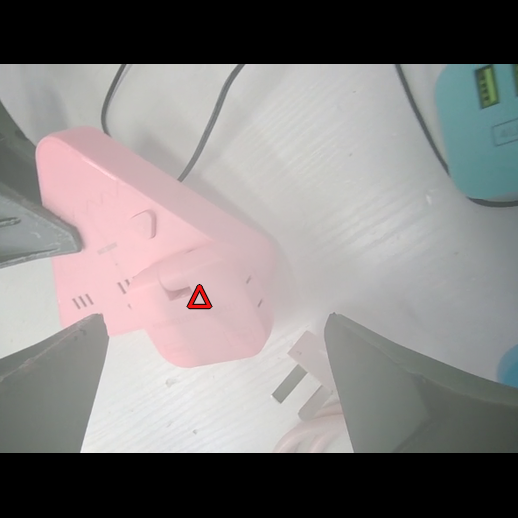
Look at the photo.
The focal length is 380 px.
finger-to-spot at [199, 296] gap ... 1.0 inches
